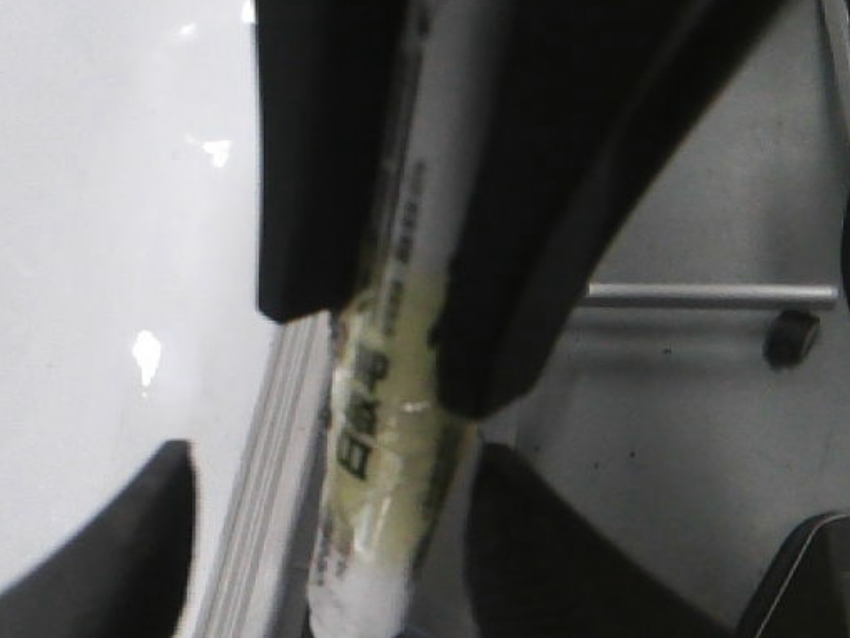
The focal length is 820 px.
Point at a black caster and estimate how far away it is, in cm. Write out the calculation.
Position in the image: (794, 338)
Edges: (775, 367), (803, 311)
Apparent size = sqrt((803 - 775)**2 + (367 - 311)**2) = 63 px
Real size ~ 7.8 cm
Distance = focal length * real size / apparent size = 820 * 7.8 / 63 = 101.5 cm
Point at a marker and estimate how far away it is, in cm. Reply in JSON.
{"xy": [374, 470], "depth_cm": 10.0}
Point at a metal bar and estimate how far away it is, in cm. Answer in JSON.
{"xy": [682, 298], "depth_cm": 106.3}
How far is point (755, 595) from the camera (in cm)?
85.8
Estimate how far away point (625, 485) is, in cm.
97.8
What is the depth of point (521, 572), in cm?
9.0
